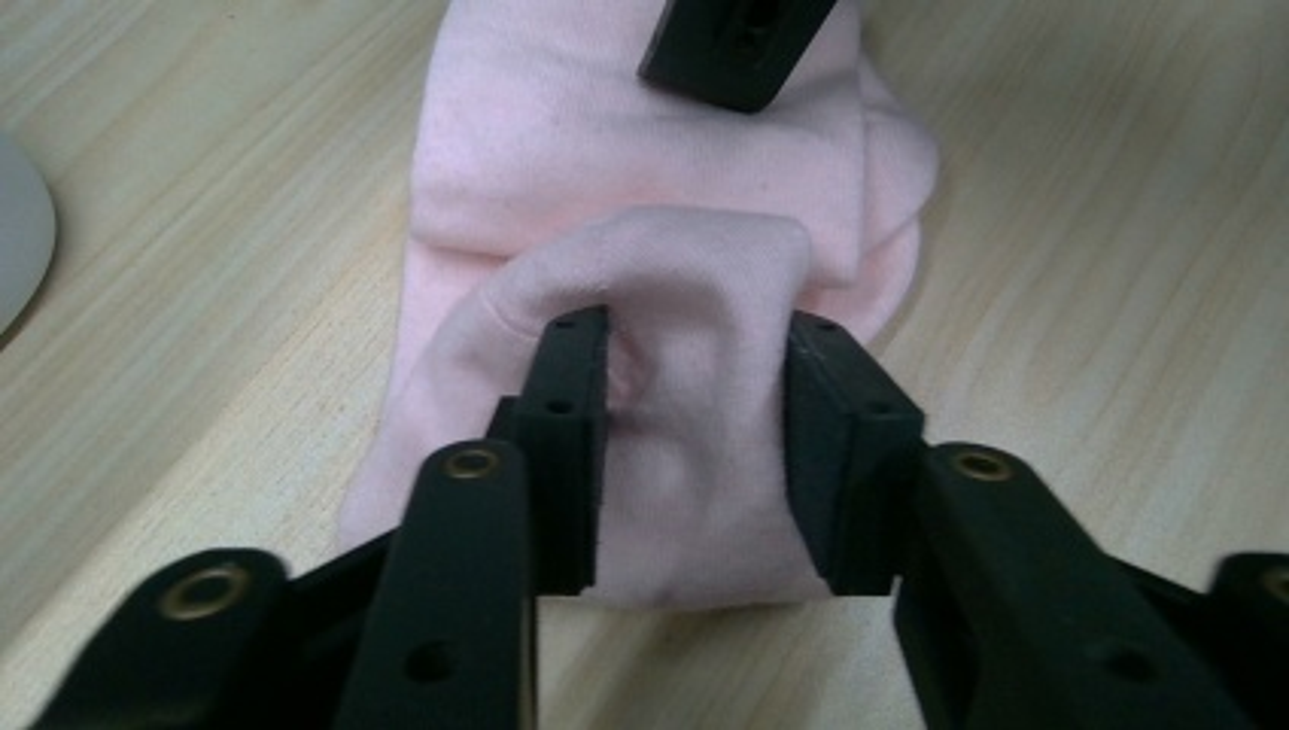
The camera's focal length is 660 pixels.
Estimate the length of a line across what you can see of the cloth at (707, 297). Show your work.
Actual size ≈ 8.3 cm
Edges: (408, 238), (876, 331)
Size in the image = √((876 - 408)² + (331 - 238)²) = 477 px
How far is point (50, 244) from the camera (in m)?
0.126
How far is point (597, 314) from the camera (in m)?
0.093
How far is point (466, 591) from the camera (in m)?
0.053
